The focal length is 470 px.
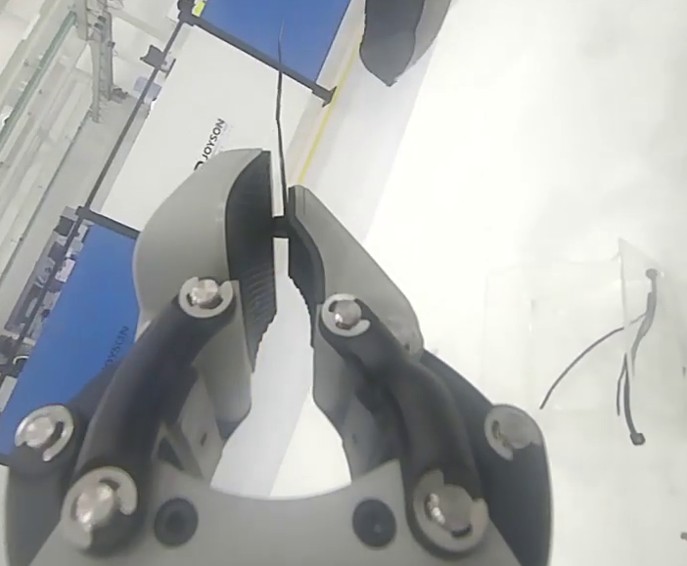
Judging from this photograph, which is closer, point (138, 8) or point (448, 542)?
point (448, 542)

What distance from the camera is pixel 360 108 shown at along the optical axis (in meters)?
2.748

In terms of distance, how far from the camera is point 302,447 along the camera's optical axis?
0.539 metres

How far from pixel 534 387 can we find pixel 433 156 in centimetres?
28.6

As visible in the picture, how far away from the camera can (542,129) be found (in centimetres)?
39.8

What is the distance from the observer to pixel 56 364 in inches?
103.60

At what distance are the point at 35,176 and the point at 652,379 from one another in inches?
220.20

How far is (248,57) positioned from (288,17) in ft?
1.371

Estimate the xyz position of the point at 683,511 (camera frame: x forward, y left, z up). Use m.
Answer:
(0.239, -0.153, -0.103)

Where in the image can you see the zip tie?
(281,102)

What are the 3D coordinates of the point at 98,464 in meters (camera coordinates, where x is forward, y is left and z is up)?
(0.066, 0.034, -0.026)

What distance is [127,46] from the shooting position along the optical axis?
4891 millimetres

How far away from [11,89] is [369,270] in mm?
5543

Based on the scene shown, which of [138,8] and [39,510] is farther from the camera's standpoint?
[138,8]

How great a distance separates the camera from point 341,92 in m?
3.182

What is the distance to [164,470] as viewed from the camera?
69 millimetres

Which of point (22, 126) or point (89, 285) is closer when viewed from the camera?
point (89, 285)

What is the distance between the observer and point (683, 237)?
0.909ft
